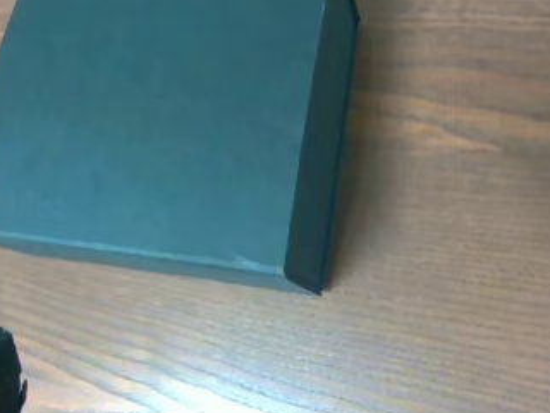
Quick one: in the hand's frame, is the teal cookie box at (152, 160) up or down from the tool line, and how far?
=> down 42 mm
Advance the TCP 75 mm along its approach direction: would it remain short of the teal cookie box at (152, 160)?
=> yes
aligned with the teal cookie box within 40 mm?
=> no
